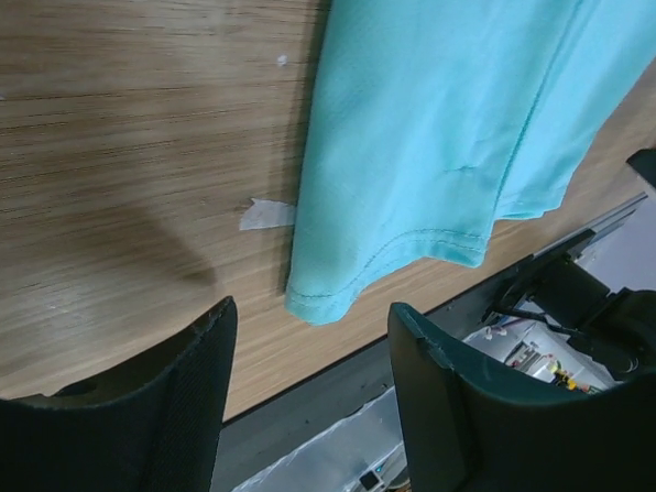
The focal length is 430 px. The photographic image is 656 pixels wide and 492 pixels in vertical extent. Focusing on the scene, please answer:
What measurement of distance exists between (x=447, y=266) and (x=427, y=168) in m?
0.135

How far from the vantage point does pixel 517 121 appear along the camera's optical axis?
0.576 feet

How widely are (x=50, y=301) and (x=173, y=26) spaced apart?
75 millimetres

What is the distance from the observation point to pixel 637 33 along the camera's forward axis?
20.9 centimetres

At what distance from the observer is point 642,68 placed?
9.14 inches

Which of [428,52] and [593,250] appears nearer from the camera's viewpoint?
[428,52]

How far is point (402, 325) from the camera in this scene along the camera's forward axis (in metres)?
0.123

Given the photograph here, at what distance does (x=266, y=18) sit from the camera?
3.85 inches

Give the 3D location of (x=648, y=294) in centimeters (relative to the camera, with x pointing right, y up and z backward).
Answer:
(31.9, -4.8, -42.6)

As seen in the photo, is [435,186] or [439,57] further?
[435,186]

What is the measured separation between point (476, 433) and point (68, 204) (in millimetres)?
96

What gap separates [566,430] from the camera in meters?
0.048

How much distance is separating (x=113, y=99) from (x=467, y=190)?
0.148 meters

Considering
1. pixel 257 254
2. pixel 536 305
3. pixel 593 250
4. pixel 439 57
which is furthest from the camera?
pixel 593 250

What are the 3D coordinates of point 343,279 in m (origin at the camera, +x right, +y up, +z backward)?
(0.006, -0.013, -0.164)

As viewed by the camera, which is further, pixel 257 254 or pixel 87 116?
pixel 257 254

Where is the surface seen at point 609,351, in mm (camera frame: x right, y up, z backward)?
(269, -101, -410)

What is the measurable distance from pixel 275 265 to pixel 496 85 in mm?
107

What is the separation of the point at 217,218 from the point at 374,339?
0.647 feet

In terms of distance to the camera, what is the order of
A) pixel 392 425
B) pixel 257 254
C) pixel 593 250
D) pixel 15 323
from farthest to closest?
pixel 593 250
pixel 392 425
pixel 257 254
pixel 15 323

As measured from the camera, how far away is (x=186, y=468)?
88 millimetres

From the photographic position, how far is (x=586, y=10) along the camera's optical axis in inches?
6.41

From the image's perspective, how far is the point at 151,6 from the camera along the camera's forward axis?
82 mm
